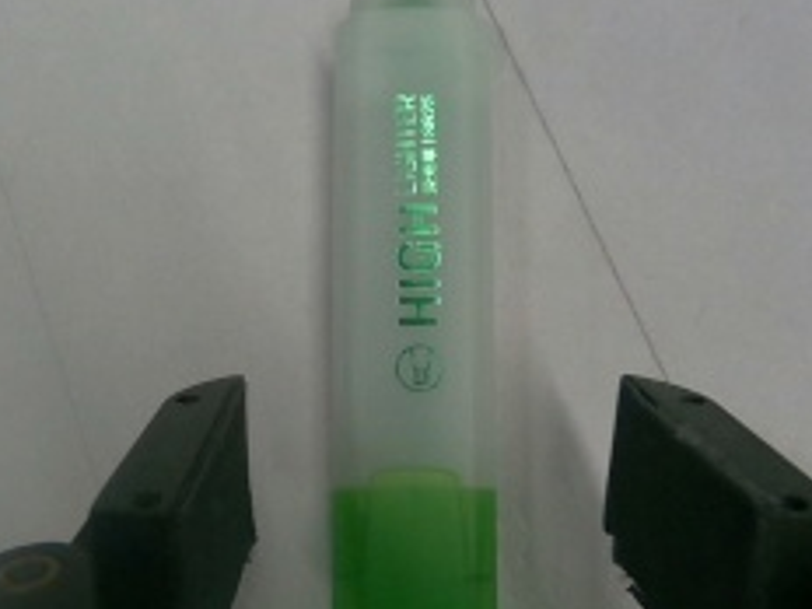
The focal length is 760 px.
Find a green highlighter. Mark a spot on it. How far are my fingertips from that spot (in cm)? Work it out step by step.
Where the fingertips would meet: pixel (423, 435), depth ~ 11.2 cm
Green highlighter: pixel (411, 68), depth ~ 11.6 cm
Ahead = object depth - fingertip depth = 11.6 - 11.2 = 0.4 cm
Right of the fingertips ~ -0.1 cm
Down from the fingertips ~ -5.6 cm
Straight-line distance = sqrt(ahead**2 + right**2 + down**2) = sqrt(0.4**2 + (-0.1)**2 + (-5.6)**2) = 5.6 cm
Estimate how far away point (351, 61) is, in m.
0.12
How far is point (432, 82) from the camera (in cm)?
11.5
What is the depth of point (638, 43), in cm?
13.1
